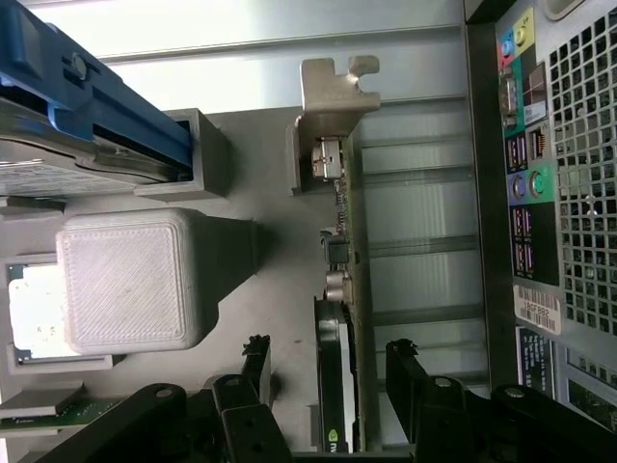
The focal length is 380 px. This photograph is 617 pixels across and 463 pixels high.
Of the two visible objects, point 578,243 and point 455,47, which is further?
point 455,47

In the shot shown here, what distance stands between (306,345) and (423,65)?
172mm

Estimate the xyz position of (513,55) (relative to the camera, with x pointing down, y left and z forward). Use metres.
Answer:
(-0.088, -0.100, 0.182)

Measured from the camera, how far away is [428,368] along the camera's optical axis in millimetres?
219

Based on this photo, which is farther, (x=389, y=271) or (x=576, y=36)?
(x=389, y=271)

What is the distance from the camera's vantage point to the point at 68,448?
74mm

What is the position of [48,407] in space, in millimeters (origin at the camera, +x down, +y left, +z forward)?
(88, 133, 193)

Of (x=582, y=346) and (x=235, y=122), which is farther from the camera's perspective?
(x=235, y=122)

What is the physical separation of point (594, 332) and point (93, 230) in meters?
0.172

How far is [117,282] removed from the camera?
0.242 ft

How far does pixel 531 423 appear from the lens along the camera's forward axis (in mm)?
86

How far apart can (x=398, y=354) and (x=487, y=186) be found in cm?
11.4

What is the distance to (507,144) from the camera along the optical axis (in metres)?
0.194

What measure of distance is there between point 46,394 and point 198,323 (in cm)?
19.0

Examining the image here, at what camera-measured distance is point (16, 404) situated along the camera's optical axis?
7.74 inches

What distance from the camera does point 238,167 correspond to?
0.213 meters

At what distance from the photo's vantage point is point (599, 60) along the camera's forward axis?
5.18 inches

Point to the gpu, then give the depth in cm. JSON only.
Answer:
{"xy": [343, 289], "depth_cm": 14.1}
